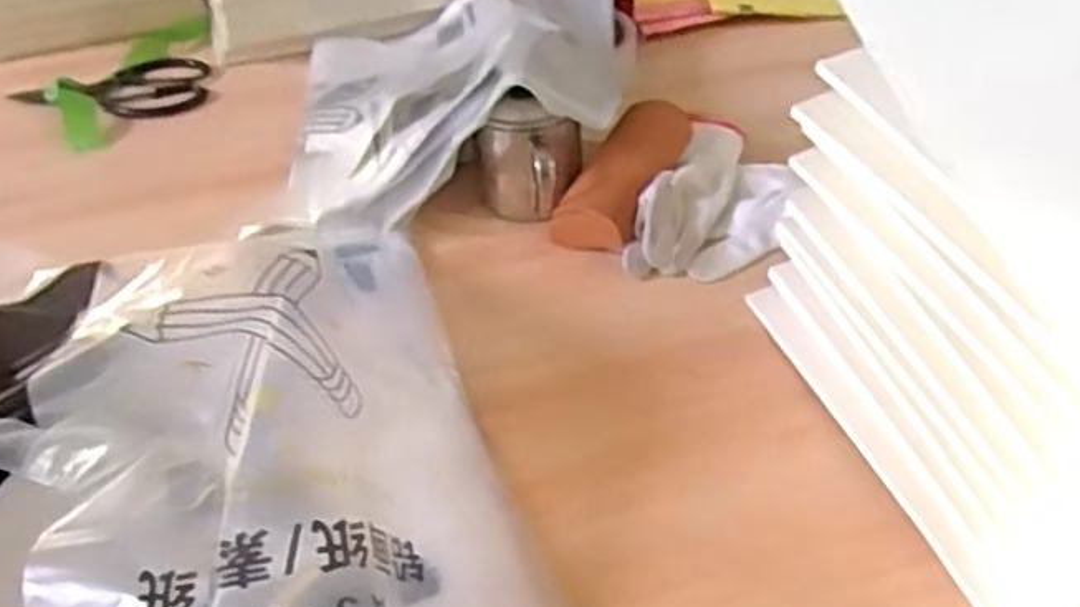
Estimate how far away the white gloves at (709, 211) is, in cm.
75.5
